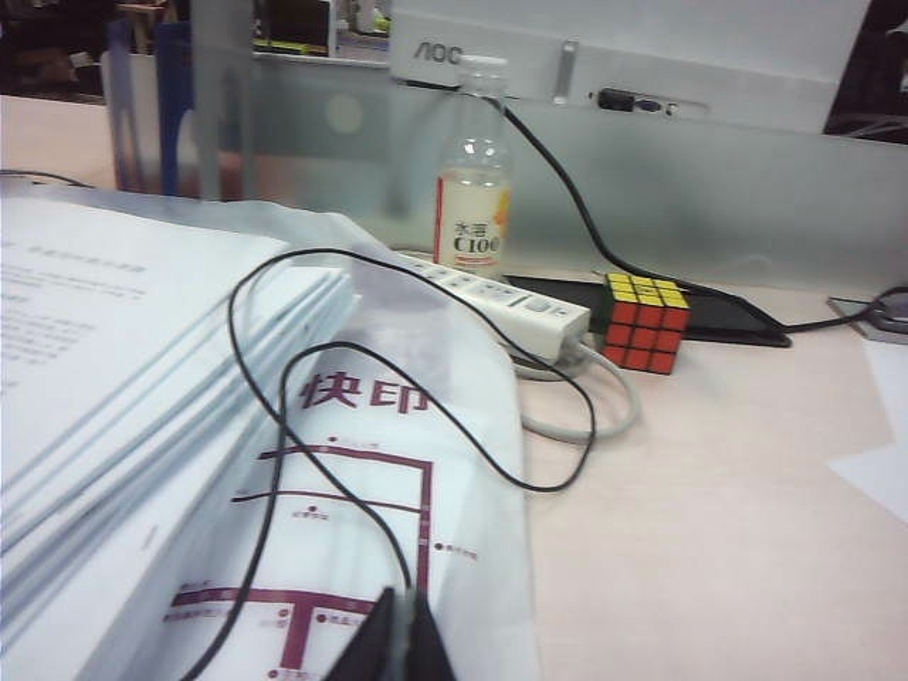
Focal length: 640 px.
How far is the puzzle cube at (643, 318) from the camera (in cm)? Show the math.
True span ≈ 7.5 cm
Edge pixels: (636, 369), (649, 278)
Apparent span = √((649 − 636)² + (369 − 278)²) = 92 px
Depth = focal length × true span ÷ apparent span = 640 × 7.5 ÷ 92 = 52.2 cm
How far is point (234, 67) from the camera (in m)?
0.524
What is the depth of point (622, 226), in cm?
68.1
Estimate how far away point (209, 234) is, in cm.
41.7
